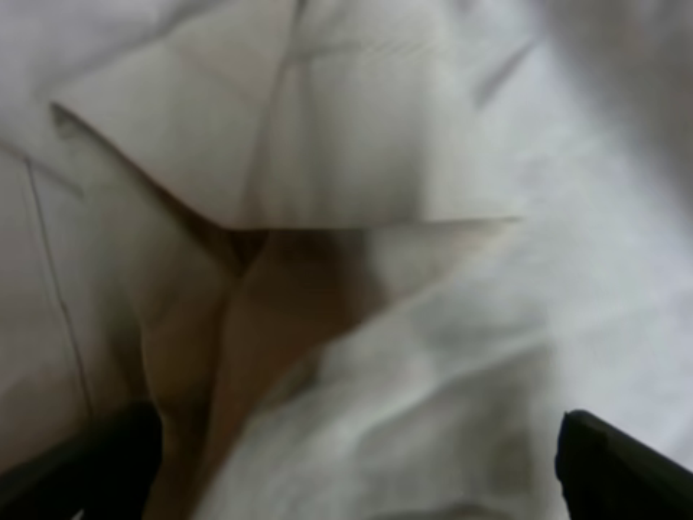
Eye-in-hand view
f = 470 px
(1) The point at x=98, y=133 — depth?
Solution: ~108 millimetres
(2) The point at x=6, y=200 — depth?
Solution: ~105 millimetres
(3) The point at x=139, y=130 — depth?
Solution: ~110 millimetres
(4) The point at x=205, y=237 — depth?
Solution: ~114 millimetres
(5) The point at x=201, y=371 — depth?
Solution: ~109 millimetres
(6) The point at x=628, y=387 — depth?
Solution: ~122 millimetres
